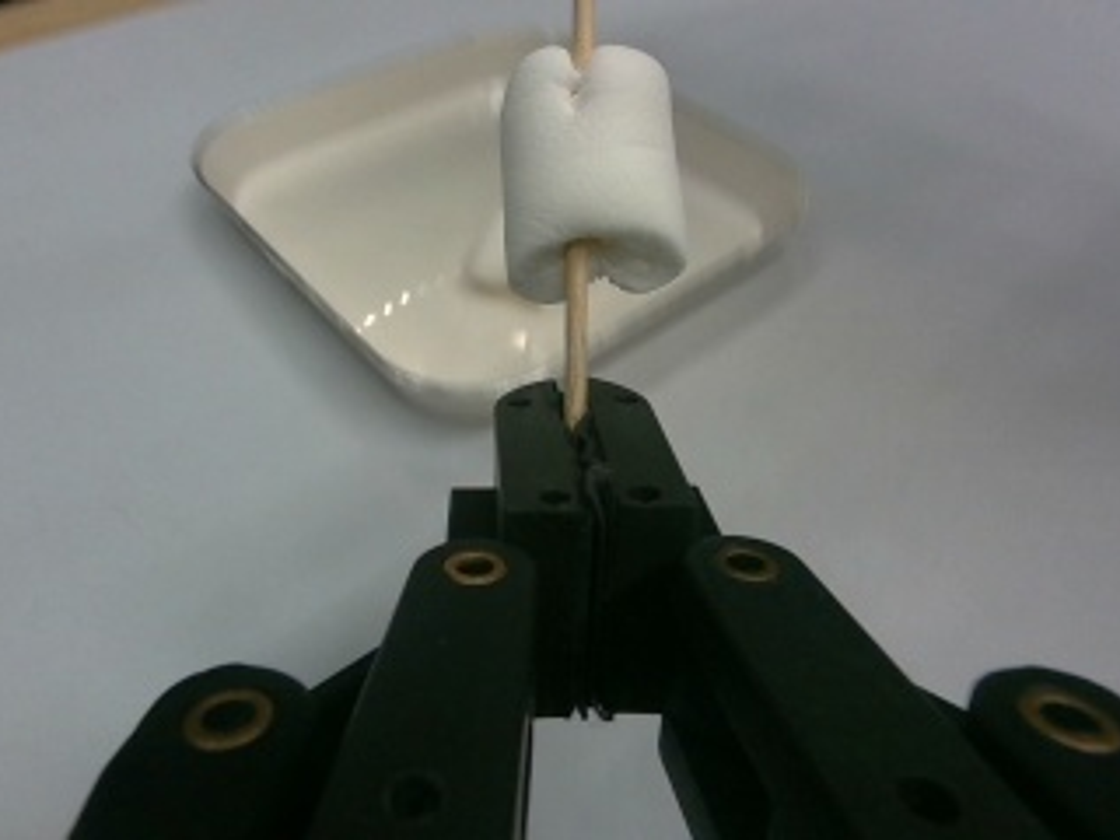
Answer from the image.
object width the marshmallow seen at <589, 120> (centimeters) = 2.5
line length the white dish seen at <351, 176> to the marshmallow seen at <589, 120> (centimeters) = 17.0
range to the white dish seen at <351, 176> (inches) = 10.2
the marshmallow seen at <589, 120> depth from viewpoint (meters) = 0.106
